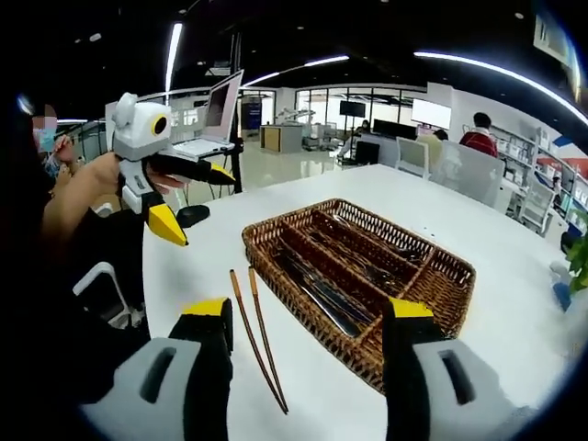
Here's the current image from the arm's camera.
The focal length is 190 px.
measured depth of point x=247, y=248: 310 mm.
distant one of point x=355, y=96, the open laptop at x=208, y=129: Point x=355, y=96.
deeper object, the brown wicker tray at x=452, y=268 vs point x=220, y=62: Point x=220, y=62.
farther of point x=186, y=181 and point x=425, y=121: Point x=425, y=121.
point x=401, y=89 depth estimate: 3935 mm.
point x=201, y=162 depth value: 245 mm.
